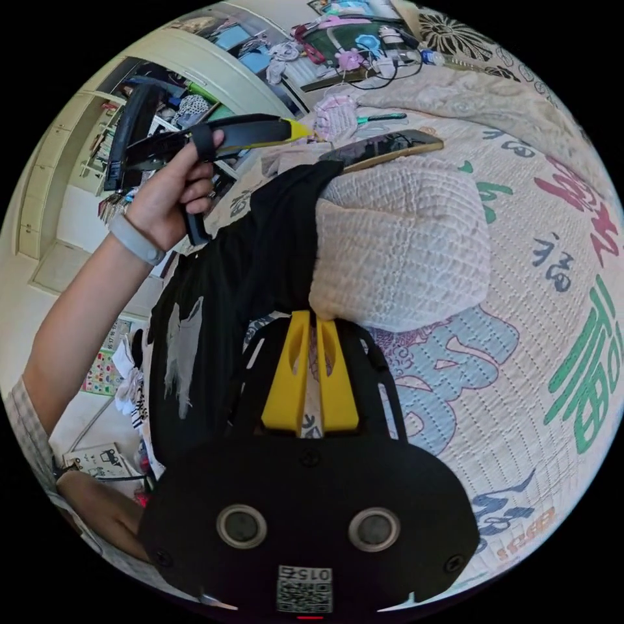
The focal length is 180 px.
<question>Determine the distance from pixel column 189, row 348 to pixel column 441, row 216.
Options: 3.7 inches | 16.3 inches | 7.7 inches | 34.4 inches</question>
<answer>16.3 inches</answer>
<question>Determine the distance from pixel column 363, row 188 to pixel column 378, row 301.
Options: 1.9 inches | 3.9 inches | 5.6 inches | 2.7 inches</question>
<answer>3.9 inches</answer>
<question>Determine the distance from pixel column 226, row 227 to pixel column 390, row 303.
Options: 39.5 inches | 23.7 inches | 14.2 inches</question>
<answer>14.2 inches</answer>
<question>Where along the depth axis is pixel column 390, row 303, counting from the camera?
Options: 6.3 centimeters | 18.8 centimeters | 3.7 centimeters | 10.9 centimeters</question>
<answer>10.9 centimeters</answer>
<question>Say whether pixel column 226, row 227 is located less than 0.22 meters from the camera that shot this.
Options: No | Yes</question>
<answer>No</answer>
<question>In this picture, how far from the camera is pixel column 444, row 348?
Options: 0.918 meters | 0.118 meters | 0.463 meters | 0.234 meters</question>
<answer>0.118 meters</answer>
